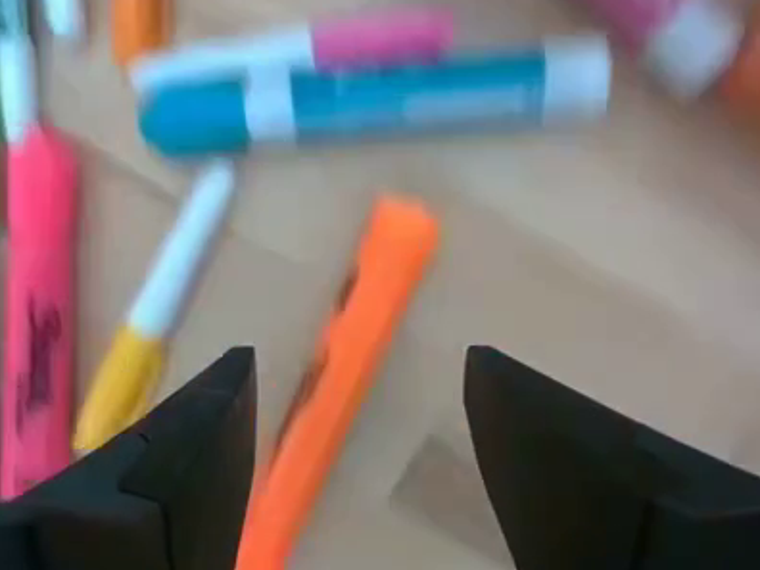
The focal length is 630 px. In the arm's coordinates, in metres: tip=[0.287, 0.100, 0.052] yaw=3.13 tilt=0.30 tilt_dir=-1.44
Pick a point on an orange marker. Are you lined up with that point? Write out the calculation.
Orange marker: pixel (338, 382)
Where the gripper would land: (352, 320)
Error right in the image ≈ -0.003 m
Error up in the image ≈ -0.017 m
Image right, in the arm's axes = (cos(yaw), sin(yaw)) = (cos(3.13), sin(3.13)) = (-1.000, 0.012)
Image up, in the arm's axes = (-sin(yaw), cos(yaw)) = (-0.012, -1.000)
Move = error right · image right + error up · image up = -0.003 · (-1.000, 0.012) + (-0.017) · (-0.012, -1.000) = (0.003, 0.017) m
Target = tip + move = (0.287, 0.100) + (0.003, 0.017) = (0.290, 0.117) m
Length of the move = √(0.003² + 0.017²) = 0.017 m
Lined up (within 0.02 m)? 0.017 < 0.02, so yes
